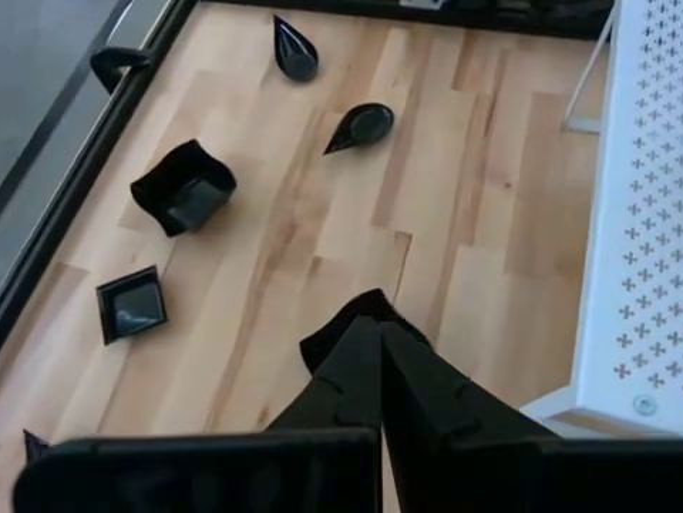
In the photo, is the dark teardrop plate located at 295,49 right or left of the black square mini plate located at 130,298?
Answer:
right
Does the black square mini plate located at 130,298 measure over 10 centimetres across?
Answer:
No
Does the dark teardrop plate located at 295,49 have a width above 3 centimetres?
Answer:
Yes
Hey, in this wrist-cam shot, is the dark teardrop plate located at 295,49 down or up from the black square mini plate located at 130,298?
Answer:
up
